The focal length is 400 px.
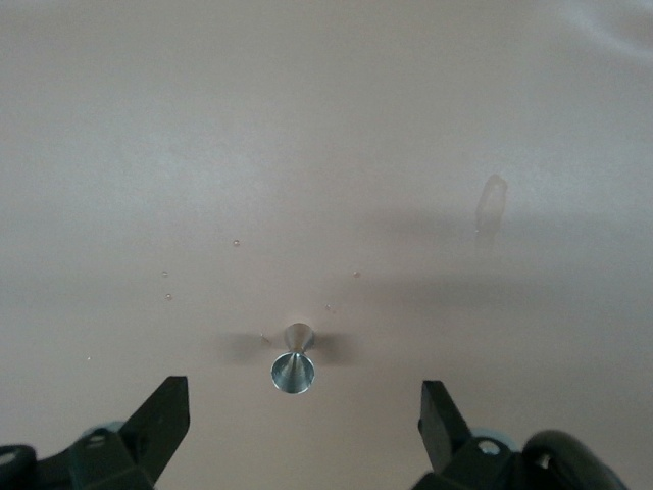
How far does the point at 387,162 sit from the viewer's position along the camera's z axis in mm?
519

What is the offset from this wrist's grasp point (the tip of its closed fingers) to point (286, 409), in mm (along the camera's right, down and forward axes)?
(-51, 166, 397)

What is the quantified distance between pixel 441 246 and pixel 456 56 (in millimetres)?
245

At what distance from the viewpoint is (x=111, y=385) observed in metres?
0.552

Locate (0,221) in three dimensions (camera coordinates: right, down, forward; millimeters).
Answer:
(-435, -38, 518)

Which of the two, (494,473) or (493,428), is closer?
(494,473)

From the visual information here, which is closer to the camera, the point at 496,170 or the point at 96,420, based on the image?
the point at 496,170

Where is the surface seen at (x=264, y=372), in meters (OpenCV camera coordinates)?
(-0.091, 0.172, 0.553)

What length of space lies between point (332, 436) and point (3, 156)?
580 mm

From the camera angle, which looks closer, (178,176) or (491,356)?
(178,176)

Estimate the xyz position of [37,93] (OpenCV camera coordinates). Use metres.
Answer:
(-0.372, -0.198, 0.498)

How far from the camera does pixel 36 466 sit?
0.434 feet

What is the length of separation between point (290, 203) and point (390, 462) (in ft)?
1.316

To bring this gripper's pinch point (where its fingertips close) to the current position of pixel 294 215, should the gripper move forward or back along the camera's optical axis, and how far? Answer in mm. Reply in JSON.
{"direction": "forward", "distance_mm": 360}

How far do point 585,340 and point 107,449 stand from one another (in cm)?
61.6

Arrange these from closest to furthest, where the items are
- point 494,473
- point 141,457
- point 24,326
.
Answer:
point 494,473, point 141,457, point 24,326

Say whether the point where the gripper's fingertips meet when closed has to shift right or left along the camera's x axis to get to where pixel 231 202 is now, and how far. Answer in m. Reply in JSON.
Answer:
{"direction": "left", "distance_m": 0.119}

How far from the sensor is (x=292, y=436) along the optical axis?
0.566 meters

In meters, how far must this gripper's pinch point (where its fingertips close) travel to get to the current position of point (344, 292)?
0.377

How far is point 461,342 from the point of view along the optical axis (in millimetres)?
553

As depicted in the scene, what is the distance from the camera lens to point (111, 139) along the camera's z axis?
0.507 m

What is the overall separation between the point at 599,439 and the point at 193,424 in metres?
0.593

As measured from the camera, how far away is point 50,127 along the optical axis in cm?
50.4

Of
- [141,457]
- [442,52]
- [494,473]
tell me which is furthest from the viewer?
[442,52]

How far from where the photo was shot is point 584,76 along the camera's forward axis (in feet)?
1.672

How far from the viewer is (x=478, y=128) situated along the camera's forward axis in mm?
515

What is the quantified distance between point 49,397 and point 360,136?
1.850 feet
